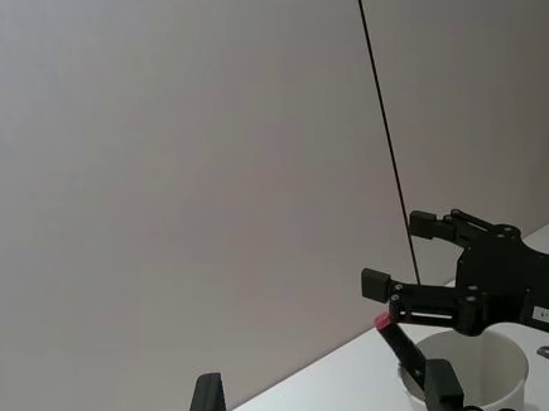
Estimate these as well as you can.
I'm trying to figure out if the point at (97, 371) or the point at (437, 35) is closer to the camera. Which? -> The point at (97, 371).
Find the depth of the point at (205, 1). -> ~46.1 centimeters.
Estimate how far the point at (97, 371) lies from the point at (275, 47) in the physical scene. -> ~35.7 centimeters.
